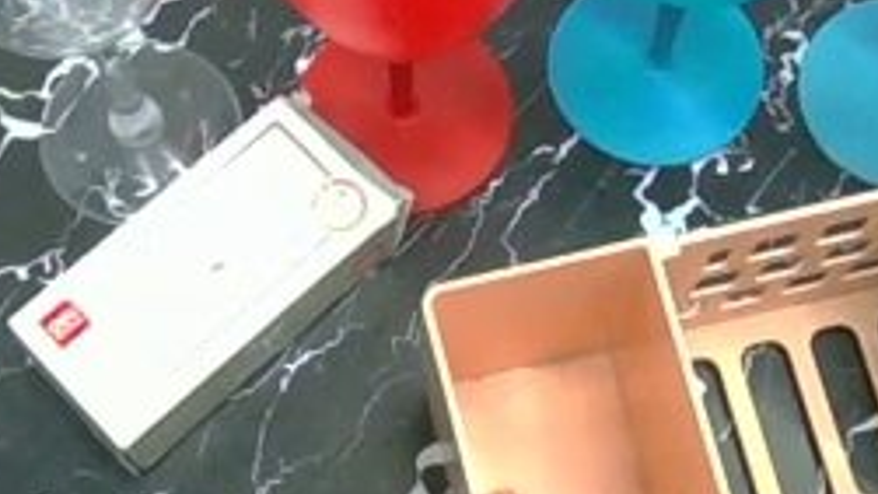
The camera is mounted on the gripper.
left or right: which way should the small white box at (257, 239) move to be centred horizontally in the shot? Right.
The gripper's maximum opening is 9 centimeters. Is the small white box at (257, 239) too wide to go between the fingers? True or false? False.
